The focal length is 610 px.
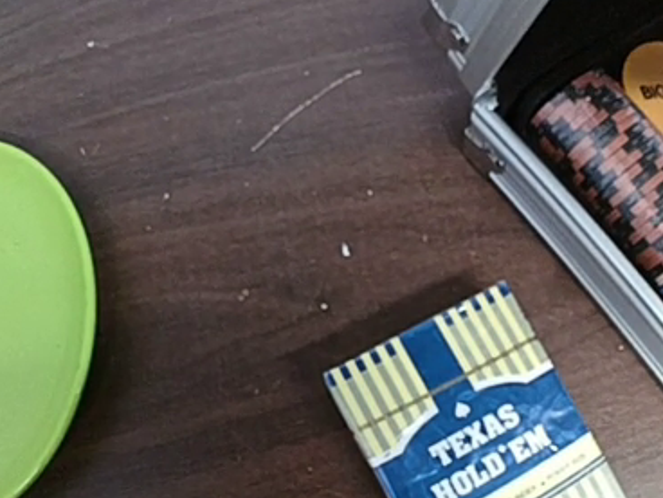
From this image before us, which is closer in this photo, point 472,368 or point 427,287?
point 472,368

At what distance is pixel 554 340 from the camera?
20.1cm

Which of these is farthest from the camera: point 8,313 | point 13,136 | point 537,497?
point 13,136

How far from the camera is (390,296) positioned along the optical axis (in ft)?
0.685

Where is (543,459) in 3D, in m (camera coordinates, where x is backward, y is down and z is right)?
(-0.168, 0.063, 0.063)

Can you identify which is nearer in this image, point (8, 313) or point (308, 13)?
point (8, 313)

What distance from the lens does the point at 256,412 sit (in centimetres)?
19.7

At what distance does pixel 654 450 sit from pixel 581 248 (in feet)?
0.258

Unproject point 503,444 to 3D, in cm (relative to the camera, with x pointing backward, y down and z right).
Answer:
(-17.0, 5.9, 5.1)

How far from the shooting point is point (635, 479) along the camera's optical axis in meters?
0.183

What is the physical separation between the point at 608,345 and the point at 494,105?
0.309ft

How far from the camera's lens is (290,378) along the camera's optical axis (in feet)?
0.659

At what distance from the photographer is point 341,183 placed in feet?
0.734

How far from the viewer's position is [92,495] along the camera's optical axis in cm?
18.9

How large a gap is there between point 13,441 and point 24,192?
9.3cm

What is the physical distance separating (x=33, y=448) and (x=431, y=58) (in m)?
0.213

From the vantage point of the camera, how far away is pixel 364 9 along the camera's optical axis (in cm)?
25.1

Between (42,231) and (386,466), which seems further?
(42,231)

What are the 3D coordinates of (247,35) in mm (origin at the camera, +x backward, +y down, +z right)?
(-249, -91, -37)

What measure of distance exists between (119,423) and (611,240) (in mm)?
180

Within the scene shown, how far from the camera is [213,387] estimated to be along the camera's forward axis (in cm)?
20.1

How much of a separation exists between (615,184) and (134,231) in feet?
0.561

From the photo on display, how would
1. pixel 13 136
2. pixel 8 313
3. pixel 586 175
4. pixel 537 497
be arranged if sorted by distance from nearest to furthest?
pixel 537 497 → pixel 586 175 → pixel 8 313 → pixel 13 136
